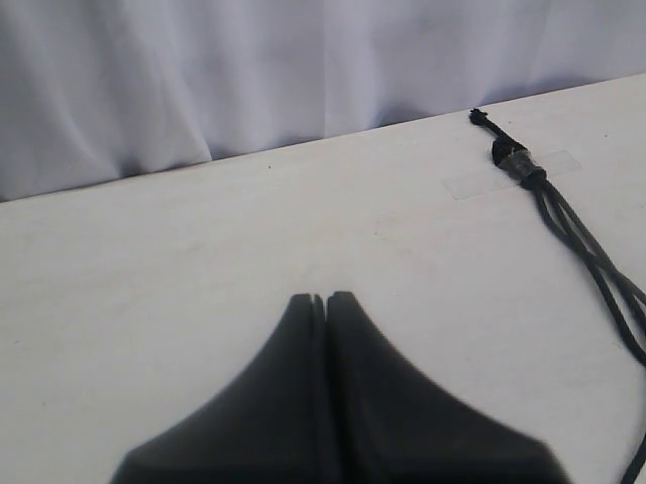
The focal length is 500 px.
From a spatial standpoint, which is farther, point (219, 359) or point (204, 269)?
point (204, 269)

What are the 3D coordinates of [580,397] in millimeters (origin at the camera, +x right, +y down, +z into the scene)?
(185, 127, 357)

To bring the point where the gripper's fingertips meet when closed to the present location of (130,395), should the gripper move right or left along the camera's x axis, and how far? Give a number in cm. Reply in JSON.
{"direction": "left", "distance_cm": 14.6}

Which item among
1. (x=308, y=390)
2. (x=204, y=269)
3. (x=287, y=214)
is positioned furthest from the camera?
(x=287, y=214)

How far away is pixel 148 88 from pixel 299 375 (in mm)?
441

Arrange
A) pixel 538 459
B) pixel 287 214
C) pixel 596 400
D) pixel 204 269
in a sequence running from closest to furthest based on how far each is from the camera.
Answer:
pixel 538 459 < pixel 596 400 < pixel 204 269 < pixel 287 214

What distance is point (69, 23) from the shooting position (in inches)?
16.10

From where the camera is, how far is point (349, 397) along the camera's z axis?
7.2 centimetres

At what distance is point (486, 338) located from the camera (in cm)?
39.3

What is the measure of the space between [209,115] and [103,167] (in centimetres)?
12.6

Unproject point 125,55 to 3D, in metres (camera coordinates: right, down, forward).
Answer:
(-0.170, -0.143, 0.437)

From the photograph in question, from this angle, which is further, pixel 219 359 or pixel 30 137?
pixel 30 137

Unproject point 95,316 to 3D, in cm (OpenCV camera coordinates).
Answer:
(-19.4, 8.3, 43.0)

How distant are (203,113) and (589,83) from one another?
471mm

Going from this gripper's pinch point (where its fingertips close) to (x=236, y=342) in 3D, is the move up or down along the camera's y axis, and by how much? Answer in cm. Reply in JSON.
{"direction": "down", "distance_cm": 6.8}

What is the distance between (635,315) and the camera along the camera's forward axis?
1.297ft

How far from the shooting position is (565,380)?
0.37 meters

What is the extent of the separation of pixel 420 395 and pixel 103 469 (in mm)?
351

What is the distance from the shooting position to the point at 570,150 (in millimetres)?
534

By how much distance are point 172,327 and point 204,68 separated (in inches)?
9.67

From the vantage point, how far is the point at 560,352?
382 millimetres

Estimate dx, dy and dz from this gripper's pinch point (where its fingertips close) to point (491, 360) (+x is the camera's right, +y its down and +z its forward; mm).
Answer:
(127, 75, 261)

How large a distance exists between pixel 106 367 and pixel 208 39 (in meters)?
0.30

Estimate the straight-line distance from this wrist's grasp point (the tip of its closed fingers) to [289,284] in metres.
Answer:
0.32

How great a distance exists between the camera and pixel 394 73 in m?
0.55

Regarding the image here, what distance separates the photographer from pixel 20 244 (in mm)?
492
